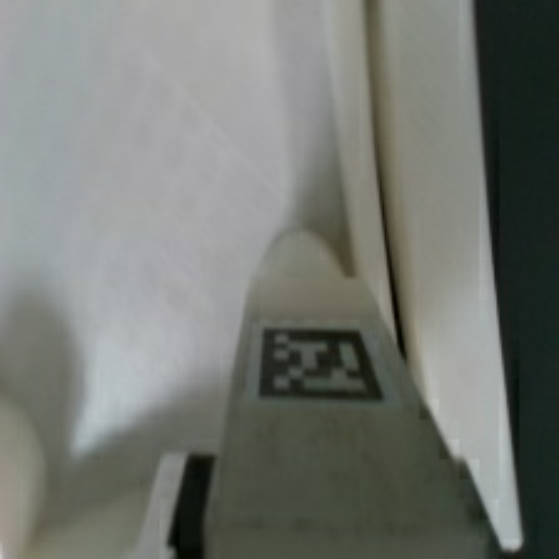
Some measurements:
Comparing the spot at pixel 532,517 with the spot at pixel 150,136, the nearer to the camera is the spot at pixel 150,136.
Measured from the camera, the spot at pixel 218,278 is 13 centimetres away.
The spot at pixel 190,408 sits 13 centimetres from the camera.
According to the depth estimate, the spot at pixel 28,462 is 13 centimetres from the camera.
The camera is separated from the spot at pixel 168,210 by 13 centimetres.
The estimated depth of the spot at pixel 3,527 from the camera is 13 centimetres.
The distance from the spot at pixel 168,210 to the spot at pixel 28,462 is 6 centimetres.
